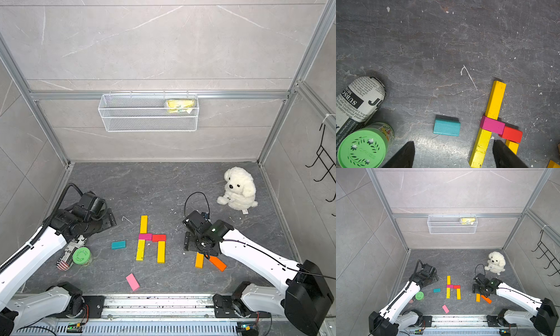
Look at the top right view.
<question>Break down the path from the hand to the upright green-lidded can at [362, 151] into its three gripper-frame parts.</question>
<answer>Left: 15.1 cm, down: 7.4 cm, forward: 4.7 cm</answer>
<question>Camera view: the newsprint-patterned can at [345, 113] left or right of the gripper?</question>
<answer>Left</answer>
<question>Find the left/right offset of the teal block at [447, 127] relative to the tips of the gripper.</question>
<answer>Left: 1.6 cm</answer>
